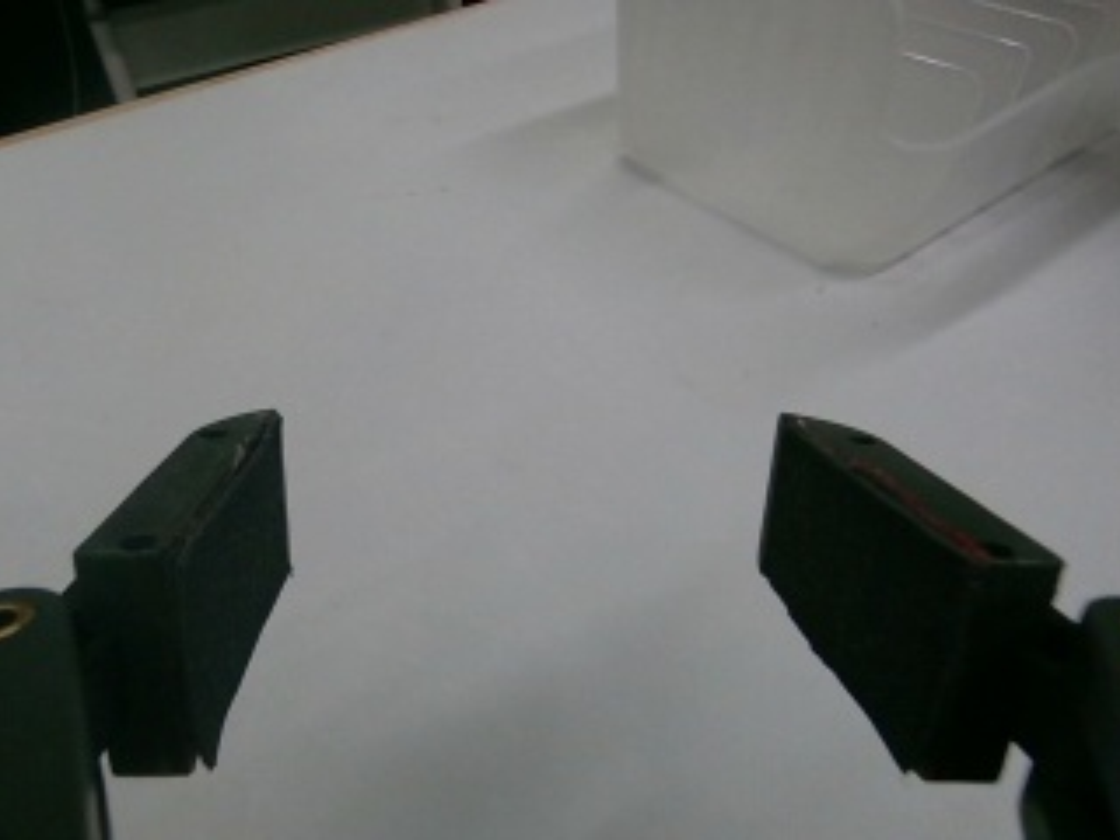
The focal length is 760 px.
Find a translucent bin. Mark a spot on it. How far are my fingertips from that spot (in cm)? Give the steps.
Where the fingertips would meet: pixel (520, 461), depth: about 11.2 cm
Translucent bin: pixel (845, 117), depth: about 22.6 cm
Ahead = object depth - fingertip depth = 22.6 - 11.2 = 11.4 cm
Right of the fingertips: about 10.7 cm
Down from the fingertips: about -9.8 cm
Distance = sqrt(ahead^2 + right^2 + down^2) = sqrt(11.4^2 + 10.7^2 + (-9.8)^2) = 18.5 cm
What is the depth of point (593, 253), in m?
0.279
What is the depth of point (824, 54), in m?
0.221
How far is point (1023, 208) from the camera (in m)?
0.284
